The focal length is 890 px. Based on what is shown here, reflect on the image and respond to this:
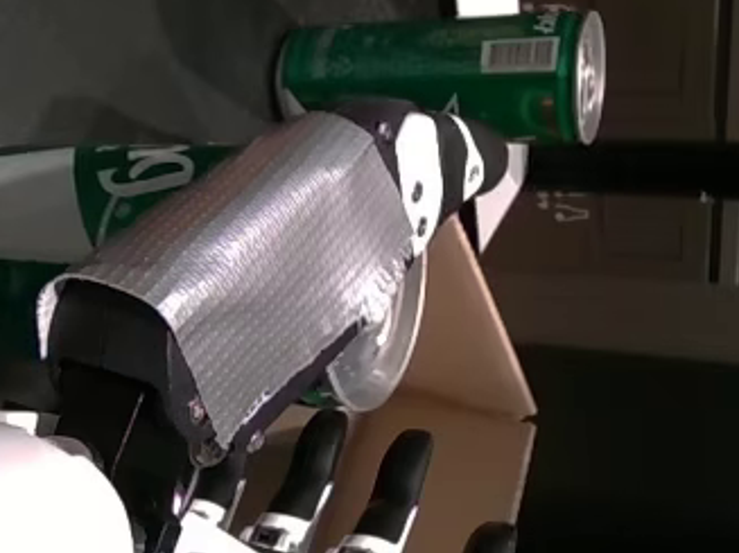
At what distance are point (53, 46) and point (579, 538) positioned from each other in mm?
2672

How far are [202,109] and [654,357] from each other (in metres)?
2.203

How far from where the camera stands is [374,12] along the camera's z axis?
18.73 inches

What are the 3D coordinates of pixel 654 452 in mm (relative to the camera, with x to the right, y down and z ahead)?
(784, 489, 2472)

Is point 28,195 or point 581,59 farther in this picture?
point 581,59

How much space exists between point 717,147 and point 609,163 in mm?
84

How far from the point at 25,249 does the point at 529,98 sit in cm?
21.8

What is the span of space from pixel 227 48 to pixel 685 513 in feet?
8.218

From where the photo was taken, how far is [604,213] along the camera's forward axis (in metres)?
2.125

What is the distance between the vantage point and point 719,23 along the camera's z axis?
182.8 centimetres

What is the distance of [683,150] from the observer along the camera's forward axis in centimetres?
73.5

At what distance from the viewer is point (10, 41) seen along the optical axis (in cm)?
24.6

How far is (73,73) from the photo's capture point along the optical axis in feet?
0.884

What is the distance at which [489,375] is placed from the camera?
0.397 metres

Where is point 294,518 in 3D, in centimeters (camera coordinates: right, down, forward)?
(-2.0, 6.3, 22.8)

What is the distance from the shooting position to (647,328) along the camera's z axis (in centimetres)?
218.3

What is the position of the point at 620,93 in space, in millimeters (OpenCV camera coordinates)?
(544, -398, 1976)

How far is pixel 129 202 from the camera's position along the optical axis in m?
0.170

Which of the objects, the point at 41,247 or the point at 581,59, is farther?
the point at 581,59

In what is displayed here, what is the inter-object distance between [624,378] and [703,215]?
53.1cm
